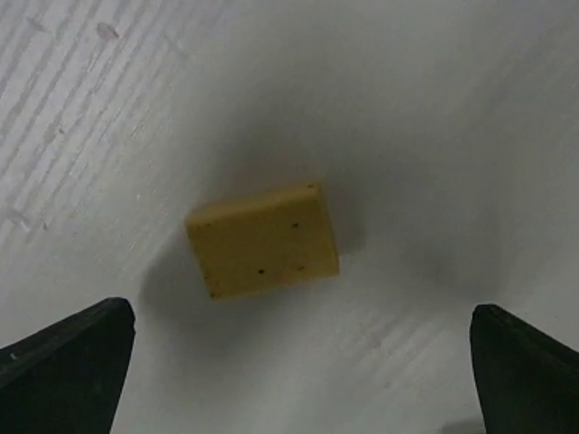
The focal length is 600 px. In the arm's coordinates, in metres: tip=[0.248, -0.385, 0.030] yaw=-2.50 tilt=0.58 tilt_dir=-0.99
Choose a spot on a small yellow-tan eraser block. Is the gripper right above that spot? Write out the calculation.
Small yellow-tan eraser block: at (259, 242)
Where the gripper would land: (297, 302)
Gap right in the picture ≈ -0.009 m
Gap up in the picture ≈ 0.020 m
Picture right, in the arm's axes = (cos(yaw), sin(yaw)) = (cos(-2.50), sin(-2.50)) = (-0.801, -0.598)
Picture up, in the arm's axes = (-sin(yaw), cos(yaw)) = (0.598, -0.801)
Move = gap right × picture right + gap up × picture up = -0.009 × (-0.801, -0.598) + 0.020 × (0.598, -0.801) = (0.019, -0.011) m
Goal = tip + move = (0.248, -0.385) + (0.019, -0.011) = (0.267, -0.396) m
Length of the move = √(0.019² + (-0.011)²) = 0.022 m
Lined up (within 0.02 m)? 0.022 ≥ 0.02, so no
